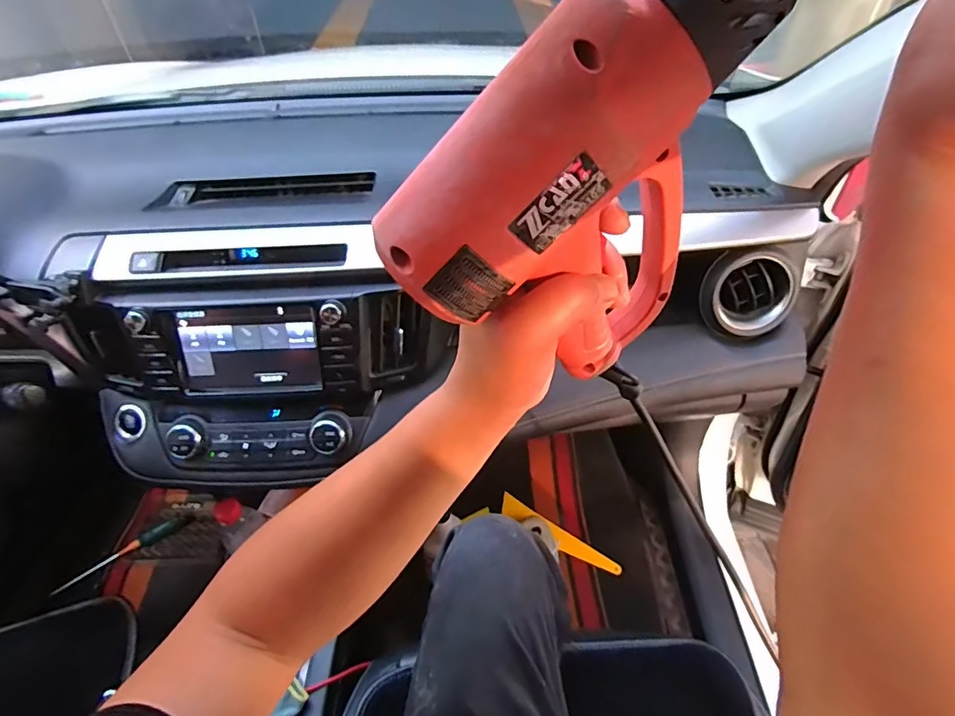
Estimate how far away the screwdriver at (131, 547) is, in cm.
112.8
